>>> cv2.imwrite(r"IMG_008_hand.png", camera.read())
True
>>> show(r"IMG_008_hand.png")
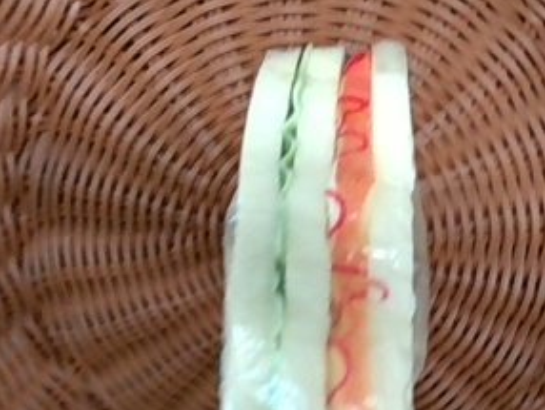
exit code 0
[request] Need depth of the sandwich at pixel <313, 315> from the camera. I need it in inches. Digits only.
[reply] 7.3
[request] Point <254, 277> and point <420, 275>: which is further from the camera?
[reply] point <420, 275>
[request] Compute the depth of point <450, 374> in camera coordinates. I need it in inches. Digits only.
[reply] 10.9
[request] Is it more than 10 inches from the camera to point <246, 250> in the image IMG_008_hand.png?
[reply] nope
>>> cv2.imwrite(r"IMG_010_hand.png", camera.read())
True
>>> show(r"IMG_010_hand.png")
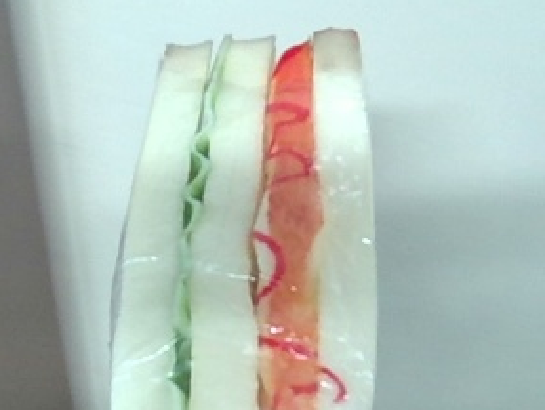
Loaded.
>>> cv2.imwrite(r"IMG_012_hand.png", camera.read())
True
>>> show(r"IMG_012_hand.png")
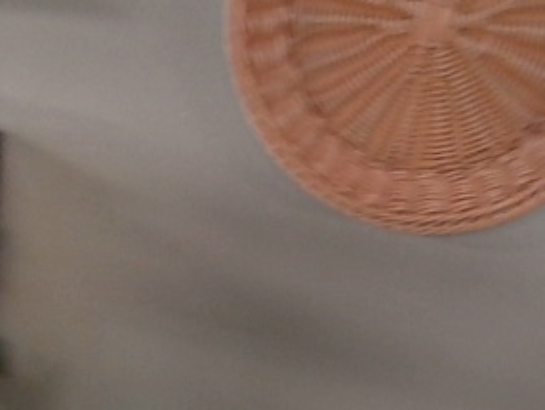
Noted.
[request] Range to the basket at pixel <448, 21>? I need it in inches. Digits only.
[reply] 21.9
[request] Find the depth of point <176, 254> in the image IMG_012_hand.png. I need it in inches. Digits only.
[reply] 26.1
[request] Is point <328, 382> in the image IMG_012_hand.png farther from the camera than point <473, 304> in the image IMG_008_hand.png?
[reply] yep
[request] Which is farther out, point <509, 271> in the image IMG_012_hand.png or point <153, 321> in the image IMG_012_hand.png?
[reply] point <153, 321> in the image IMG_012_hand.png
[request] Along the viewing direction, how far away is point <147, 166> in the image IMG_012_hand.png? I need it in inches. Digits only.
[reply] 25.7
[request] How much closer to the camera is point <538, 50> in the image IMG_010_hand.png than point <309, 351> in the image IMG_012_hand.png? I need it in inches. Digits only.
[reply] 14.3
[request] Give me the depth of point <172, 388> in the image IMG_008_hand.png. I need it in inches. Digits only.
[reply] 11.2
